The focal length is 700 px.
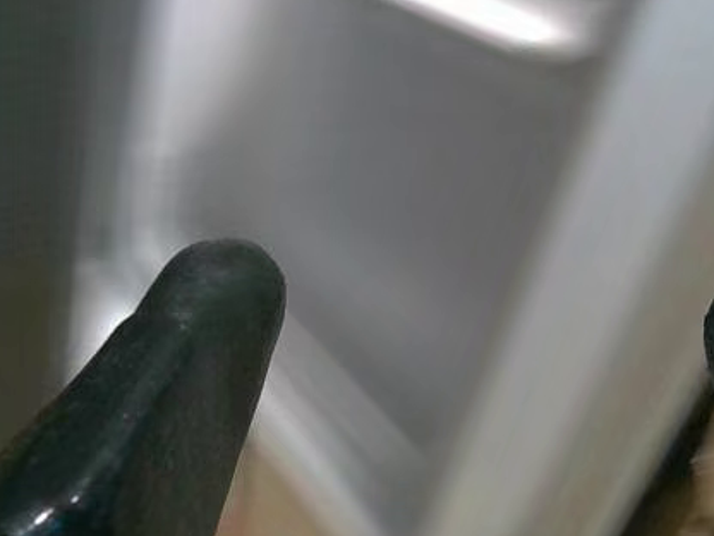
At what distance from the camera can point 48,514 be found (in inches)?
2.29

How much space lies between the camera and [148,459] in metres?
0.065

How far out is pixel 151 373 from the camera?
0.226 ft

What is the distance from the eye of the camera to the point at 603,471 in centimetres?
27.3

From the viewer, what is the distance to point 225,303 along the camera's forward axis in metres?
0.085

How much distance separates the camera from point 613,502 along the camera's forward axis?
274 millimetres

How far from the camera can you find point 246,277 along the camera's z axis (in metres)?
0.093

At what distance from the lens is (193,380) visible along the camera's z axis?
7.4 cm

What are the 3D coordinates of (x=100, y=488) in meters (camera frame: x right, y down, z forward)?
(-0.021, 0.018, 0.061)

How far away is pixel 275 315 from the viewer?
10.3cm
